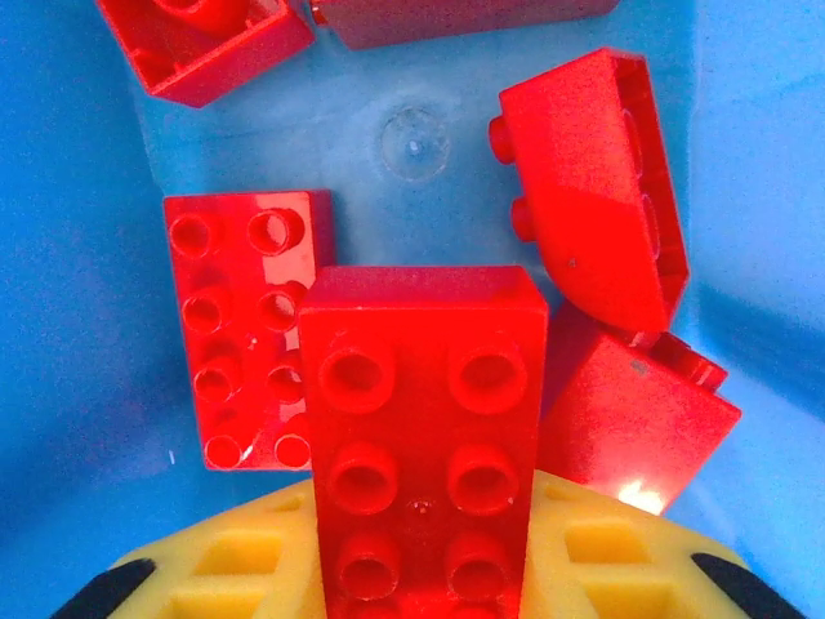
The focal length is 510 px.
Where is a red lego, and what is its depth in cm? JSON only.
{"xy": [422, 357], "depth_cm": 6.0}
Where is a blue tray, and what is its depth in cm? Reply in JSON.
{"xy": [105, 476], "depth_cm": 10.4}
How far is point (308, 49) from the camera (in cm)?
11.3
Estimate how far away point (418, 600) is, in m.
0.071
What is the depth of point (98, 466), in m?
0.103
